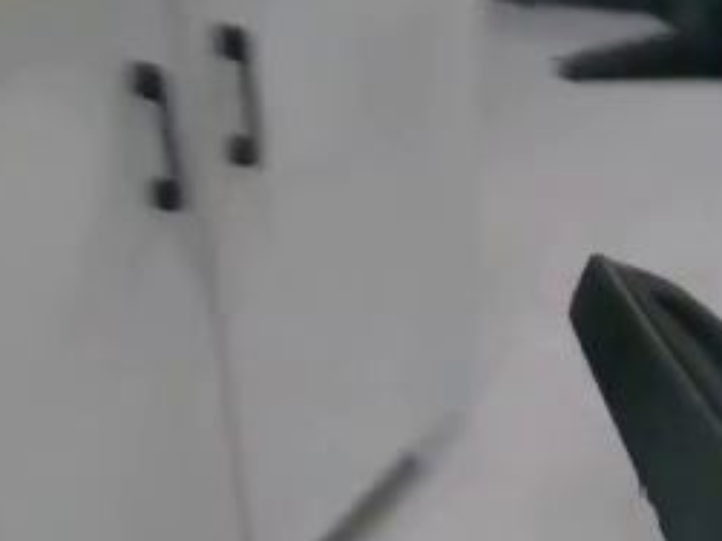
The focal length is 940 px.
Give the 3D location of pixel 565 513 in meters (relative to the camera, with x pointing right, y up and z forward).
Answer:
(0.230, -0.283, 1.142)

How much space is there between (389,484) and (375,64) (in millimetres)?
568

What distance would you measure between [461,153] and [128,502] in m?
0.485

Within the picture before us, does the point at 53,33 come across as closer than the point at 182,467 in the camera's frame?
Yes

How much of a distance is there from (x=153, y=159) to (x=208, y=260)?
0.102m

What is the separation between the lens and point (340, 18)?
2.397 ft

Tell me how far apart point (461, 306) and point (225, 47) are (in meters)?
0.514

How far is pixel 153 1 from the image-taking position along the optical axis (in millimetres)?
554

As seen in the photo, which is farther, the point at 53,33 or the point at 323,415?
the point at 323,415

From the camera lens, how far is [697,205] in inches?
69.09

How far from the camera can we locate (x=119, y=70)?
54.6cm

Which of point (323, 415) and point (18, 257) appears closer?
point (18, 257)

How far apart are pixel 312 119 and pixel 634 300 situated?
2.048 feet

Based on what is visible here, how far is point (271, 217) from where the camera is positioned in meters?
0.731

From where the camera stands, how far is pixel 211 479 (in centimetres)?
74.9

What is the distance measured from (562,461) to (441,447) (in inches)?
5.68

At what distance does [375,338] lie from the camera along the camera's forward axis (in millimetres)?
925

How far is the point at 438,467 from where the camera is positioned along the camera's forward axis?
1.194 meters

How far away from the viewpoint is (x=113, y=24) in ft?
1.742

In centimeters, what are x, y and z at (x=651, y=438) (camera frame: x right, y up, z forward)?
(3.4, -2.0, 12.0)

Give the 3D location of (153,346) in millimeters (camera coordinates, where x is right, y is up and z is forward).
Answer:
(-145, -52, 641)
